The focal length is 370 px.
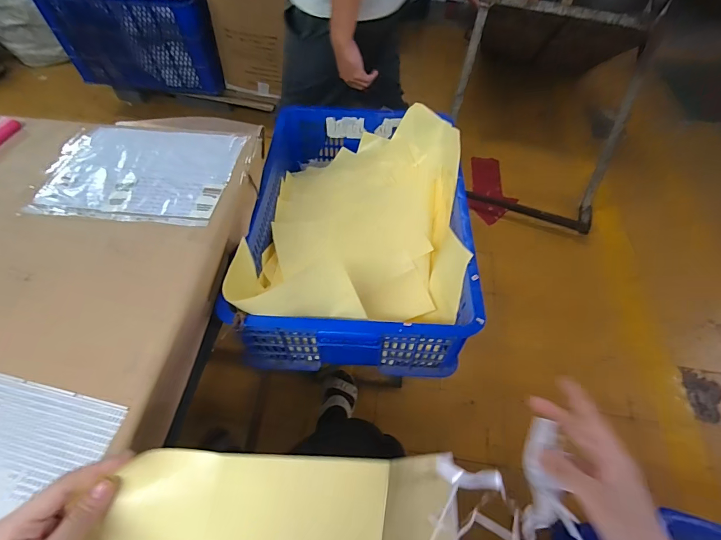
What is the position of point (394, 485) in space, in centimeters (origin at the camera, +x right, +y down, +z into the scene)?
(3.5, 22.0, 37.9)

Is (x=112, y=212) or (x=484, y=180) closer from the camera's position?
(x=112, y=212)

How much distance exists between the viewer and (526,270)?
1.515 metres

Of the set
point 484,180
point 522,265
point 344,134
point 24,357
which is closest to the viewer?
point 24,357

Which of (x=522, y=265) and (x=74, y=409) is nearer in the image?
(x=74, y=409)

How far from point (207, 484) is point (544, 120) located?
2.058m

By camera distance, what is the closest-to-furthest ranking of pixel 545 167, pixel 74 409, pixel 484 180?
pixel 74 409 < pixel 484 180 < pixel 545 167

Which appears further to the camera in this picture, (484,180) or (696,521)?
(484,180)

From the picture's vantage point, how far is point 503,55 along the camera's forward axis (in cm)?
173.7

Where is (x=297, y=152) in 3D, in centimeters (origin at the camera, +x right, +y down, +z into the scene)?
(-16.3, -30.4, 96.1)

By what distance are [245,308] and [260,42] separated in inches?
57.67

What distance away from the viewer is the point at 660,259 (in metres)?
1.574

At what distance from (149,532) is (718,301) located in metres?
1.813

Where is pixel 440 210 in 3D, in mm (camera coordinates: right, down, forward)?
(177, -130, 821)

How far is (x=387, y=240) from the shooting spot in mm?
817

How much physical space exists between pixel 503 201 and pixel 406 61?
1.246 metres

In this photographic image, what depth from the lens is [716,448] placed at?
121.5cm

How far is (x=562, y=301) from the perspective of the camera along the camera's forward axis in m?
1.409

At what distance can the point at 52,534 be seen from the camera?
25.8 cm

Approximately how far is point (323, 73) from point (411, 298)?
64.5 cm

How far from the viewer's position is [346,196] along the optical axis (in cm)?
89.8

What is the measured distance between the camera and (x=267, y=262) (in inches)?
30.40

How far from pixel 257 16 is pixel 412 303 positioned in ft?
4.703
